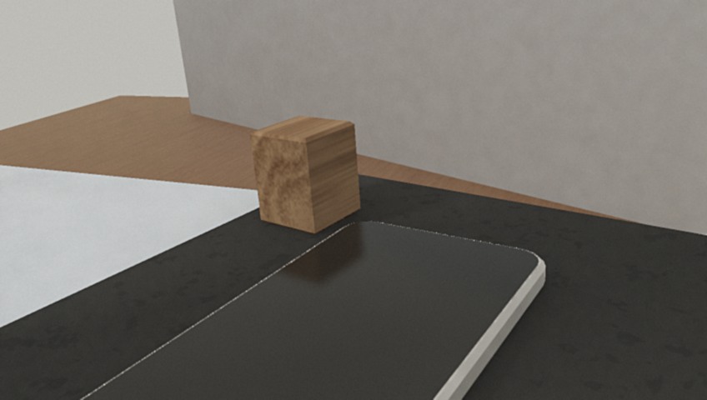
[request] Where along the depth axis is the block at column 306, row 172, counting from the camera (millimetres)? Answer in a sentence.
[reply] The distance between the camera and the block at column 306, row 172 comes out to 239 mm.
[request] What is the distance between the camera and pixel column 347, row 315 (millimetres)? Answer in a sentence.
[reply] In camera coordinates, pixel column 347, row 315 has a depth of 175 mm.
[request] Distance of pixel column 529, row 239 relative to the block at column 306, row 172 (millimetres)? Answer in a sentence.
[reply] The straight-line distance between the block at column 306, row 172 and pixel column 529, row 239 is 87 mm.
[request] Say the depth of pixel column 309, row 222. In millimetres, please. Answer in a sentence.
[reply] The camera sees pixel column 309, row 222 at a depth of 247 mm.
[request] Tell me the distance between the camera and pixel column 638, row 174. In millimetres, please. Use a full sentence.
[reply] The distance between the camera and pixel column 638, row 174 comes out to 2434 mm.
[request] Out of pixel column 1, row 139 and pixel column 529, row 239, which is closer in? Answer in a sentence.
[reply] From the camera's viewpoint, the closer of pixel column 1, row 139 and pixel column 529, row 239 is pixel column 529, row 239.
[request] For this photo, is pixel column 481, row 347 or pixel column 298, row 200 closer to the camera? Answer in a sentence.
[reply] Depth-wise, of pixel column 481, row 347 and pixel column 298, row 200, the nearer is pixel column 481, row 347.
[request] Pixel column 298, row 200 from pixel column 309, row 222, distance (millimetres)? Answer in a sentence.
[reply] A straight line from pixel column 298, row 200 to pixel column 309, row 222 would be 10 mm long.
